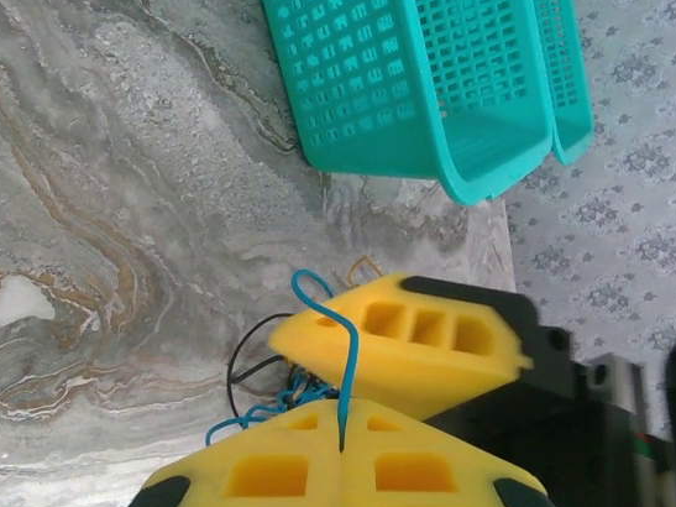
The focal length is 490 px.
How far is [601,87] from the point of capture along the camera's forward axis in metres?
0.635

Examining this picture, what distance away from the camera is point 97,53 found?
202 mm

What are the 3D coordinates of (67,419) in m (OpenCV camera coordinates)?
(-0.101, 0.062, 0.179)

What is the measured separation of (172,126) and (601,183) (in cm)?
59.7

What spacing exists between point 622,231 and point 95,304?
0.647 m

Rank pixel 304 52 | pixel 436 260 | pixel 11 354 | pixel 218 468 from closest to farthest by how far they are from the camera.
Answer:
1. pixel 218 468
2. pixel 11 354
3. pixel 304 52
4. pixel 436 260

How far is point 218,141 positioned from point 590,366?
19.8 cm

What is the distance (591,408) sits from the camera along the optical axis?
124mm

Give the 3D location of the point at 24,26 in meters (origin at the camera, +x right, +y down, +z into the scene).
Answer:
(-0.119, -0.086, 0.179)

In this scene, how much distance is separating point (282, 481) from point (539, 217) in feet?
2.269

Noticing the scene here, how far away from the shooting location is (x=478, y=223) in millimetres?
552

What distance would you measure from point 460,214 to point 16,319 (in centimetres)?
42.2

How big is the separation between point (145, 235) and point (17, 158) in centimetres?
5.7

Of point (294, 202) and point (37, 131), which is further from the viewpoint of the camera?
point (294, 202)

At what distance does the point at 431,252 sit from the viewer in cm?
44.4

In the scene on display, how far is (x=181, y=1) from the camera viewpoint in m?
0.241

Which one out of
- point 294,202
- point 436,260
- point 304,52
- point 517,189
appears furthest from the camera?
point 517,189

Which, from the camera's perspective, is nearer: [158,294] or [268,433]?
[268,433]

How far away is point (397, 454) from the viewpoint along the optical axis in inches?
2.79

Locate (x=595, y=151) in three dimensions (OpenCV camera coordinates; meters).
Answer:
(0.344, -0.136, 0.645)

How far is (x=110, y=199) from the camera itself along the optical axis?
20.1 cm

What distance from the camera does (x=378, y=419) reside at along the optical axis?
8.1 centimetres

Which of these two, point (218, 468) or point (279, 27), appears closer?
point (218, 468)
